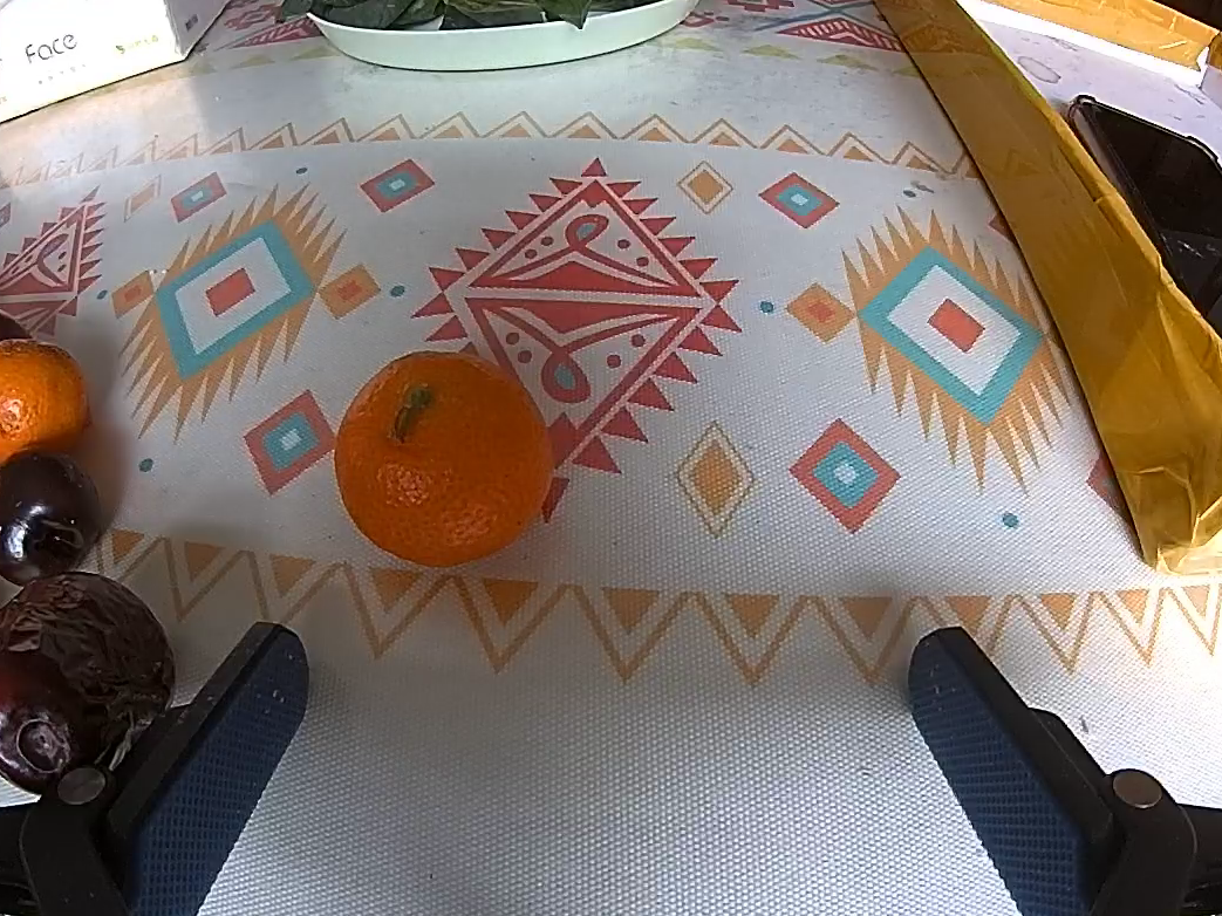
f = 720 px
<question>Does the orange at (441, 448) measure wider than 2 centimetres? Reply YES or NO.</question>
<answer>YES</answer>
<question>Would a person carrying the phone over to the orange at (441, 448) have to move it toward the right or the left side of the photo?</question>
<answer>left</answer>
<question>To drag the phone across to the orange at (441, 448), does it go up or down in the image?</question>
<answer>down</answer>
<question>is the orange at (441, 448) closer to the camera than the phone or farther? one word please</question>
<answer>closer</answer>
